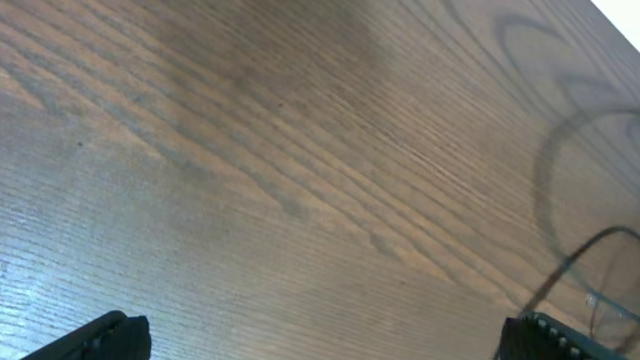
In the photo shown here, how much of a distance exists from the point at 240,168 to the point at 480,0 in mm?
275

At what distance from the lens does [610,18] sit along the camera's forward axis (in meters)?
0.460

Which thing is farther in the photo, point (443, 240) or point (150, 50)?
point (443, 240)

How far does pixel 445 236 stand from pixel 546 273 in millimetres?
151

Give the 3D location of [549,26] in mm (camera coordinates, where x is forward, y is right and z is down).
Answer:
(420, 239, -159)

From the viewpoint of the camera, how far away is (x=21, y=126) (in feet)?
0.770

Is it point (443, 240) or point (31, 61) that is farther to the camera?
point (443, 240)

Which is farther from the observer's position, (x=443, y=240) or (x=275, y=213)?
(x=443, y=240)

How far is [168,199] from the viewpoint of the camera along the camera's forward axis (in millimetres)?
268

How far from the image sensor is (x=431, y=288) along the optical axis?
0.362 meters

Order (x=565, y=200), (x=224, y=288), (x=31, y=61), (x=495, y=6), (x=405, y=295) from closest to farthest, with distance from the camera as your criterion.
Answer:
(x=31, y=61) < (x=224, y=288) < (x=405, y=295) < (x=495, y=6) < (x=565, y=200)

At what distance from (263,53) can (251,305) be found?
0.182m

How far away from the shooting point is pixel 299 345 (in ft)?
1.015

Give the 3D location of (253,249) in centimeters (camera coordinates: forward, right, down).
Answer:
(29.3, -4.8, 5.0)

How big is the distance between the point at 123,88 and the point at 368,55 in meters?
0.182

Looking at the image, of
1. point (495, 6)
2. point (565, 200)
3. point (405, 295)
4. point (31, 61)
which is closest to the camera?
point (31, 61)

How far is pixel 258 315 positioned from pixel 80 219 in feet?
0.440

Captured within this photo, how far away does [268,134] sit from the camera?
29.6 cm

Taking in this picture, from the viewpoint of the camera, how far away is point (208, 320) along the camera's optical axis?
11.04 inches

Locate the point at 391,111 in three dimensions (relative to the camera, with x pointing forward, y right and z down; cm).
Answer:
(34.0, 6.0, -5.7)

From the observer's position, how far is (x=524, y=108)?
408mm

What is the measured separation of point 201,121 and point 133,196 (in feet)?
0.215

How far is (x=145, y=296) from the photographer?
0.263m
